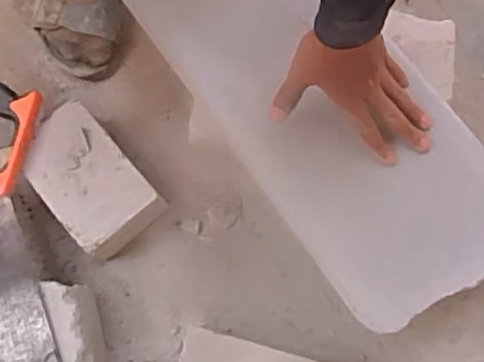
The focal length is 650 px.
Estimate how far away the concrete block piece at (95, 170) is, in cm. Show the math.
Edges: (41, 123), (137, 237)
Real size ≈ 17.0 cm
Size in the image = √((137 − 41)² + (237 − 123)²) = 149 px
Distance from the camera = focal length × real size ÷ size in the image = 650 × 17.0 ÷ 149 = 74.2 cm
